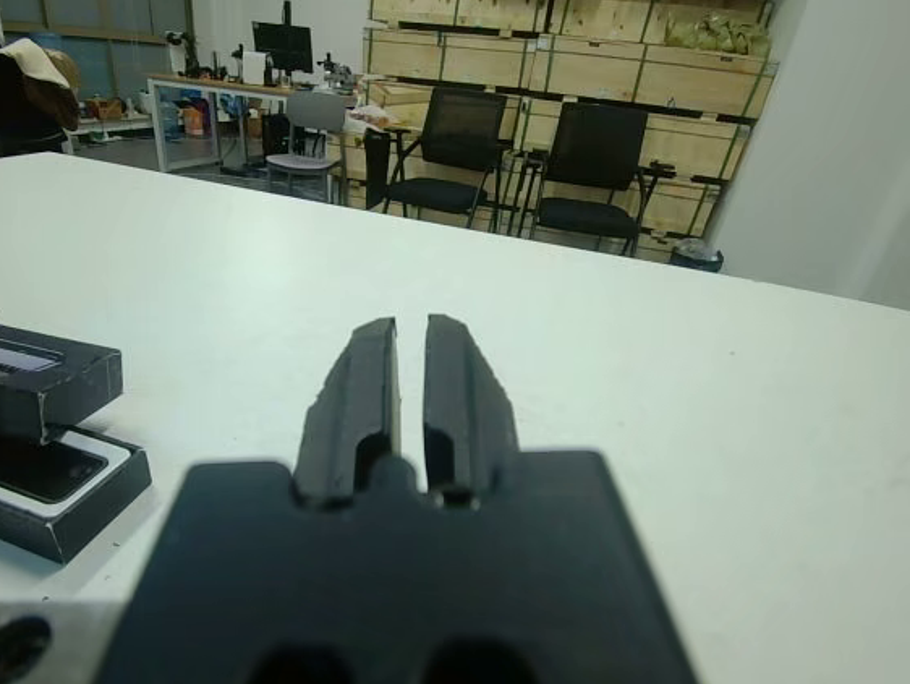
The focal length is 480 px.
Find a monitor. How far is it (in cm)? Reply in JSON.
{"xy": [289, 44], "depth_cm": 359.9}
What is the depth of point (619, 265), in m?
0.58
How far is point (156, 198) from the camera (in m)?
0.66
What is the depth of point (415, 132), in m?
2.70
